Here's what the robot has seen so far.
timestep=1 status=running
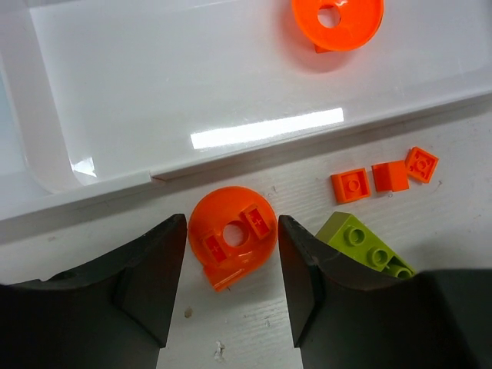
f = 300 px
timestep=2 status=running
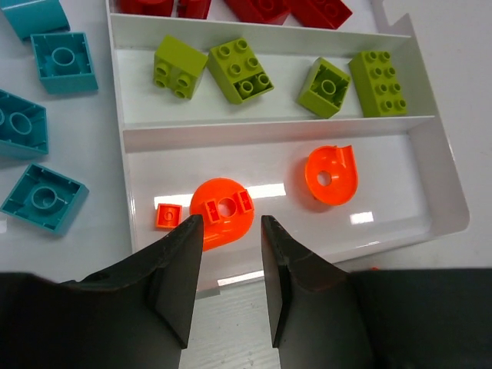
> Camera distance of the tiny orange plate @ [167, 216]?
201 millimetres.
